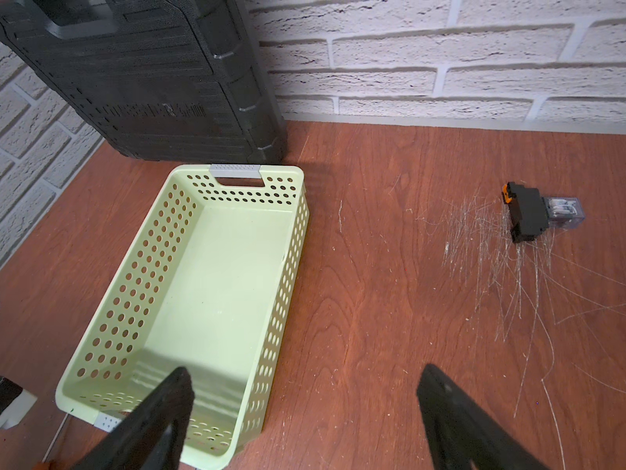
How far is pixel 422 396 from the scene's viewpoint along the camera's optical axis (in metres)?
0.098

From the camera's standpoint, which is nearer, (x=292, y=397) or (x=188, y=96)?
(x=292, y=397)

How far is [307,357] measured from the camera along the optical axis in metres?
0.316

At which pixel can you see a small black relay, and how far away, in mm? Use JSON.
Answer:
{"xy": [533, 212], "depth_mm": 319}

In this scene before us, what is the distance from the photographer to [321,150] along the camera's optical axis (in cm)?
46.3

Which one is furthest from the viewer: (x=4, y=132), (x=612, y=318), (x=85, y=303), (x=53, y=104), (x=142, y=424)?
(x=53, y=104)

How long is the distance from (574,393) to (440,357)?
11.4cm

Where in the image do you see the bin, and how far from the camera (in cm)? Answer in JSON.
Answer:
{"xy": [223, 285], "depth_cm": 37.9}

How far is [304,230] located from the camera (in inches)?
14.89

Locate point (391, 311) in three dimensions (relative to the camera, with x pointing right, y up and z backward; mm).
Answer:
(93, -86, -322)

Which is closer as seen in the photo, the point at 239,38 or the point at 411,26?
the point at 239,38

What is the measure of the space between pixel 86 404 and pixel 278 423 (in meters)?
0.193

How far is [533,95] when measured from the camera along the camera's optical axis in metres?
0.395

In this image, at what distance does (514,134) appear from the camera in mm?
395

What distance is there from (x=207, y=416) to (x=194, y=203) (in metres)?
0.279

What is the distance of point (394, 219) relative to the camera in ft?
1.232

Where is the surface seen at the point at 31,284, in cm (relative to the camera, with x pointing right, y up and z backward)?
(-52.0, -8.5, -47.0)

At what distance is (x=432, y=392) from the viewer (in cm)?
9.0

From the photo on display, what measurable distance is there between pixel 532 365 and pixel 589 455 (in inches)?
2.66
